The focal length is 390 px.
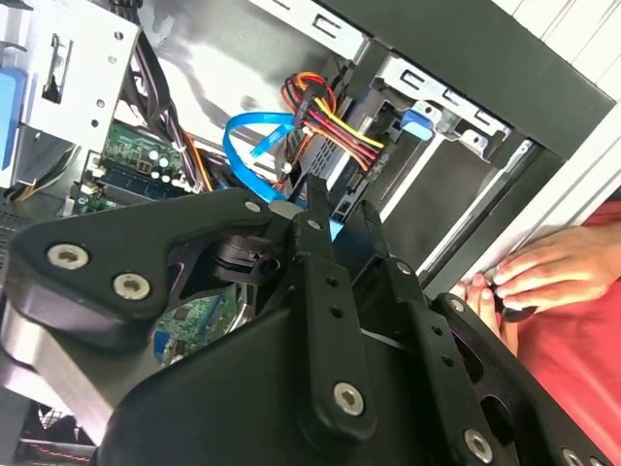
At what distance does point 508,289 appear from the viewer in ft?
1.535

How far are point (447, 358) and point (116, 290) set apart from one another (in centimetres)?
7.1

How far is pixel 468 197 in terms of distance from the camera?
24.7 cm

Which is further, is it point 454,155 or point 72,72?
point 454,155

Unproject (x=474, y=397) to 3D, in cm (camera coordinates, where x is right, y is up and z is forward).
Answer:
(3.4, -3.5, 7.9)

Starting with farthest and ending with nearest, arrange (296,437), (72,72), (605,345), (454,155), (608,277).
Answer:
(605,345), (608,277), (454,155), (72,72), (296,437)

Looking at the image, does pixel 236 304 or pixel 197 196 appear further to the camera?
pixel 236 304

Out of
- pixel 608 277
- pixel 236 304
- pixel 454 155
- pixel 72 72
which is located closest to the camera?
pixel 72 72

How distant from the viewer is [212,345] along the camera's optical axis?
0.237ft

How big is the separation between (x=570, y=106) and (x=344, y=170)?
11.9cm

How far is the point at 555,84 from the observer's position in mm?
186

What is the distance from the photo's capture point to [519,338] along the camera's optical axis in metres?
0.717

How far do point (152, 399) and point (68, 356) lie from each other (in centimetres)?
1.9

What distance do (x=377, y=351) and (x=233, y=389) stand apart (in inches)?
1.50

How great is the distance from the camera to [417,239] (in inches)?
11.40

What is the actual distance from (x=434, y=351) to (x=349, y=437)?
0.117 feet

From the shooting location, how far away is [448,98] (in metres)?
0.186

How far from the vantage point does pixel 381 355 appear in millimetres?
89

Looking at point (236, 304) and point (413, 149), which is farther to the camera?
point (236, 304)

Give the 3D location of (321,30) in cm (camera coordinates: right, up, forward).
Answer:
(0.5, 8.4, 16.1)

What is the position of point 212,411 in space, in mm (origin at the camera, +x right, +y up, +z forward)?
(-15, -29, 60)

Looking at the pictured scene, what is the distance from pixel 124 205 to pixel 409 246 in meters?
0.254

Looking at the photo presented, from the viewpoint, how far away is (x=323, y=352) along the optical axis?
2.78 inches
